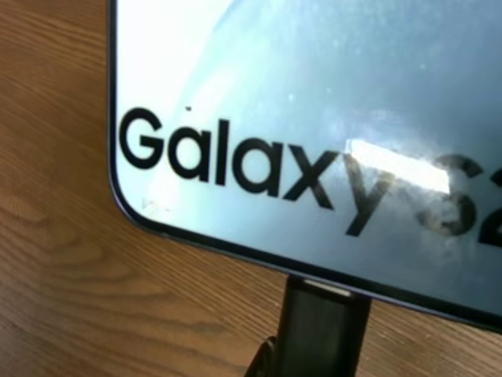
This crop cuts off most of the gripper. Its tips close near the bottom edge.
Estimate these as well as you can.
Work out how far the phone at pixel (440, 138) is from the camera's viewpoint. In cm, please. 4.9
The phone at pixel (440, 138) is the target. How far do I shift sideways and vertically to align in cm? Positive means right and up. [1.5, 5.8]
